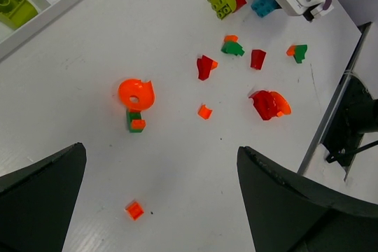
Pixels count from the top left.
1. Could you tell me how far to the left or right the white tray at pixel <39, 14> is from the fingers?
Left by 13.8 centimeters
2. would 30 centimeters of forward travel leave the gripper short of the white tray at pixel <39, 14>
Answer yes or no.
No
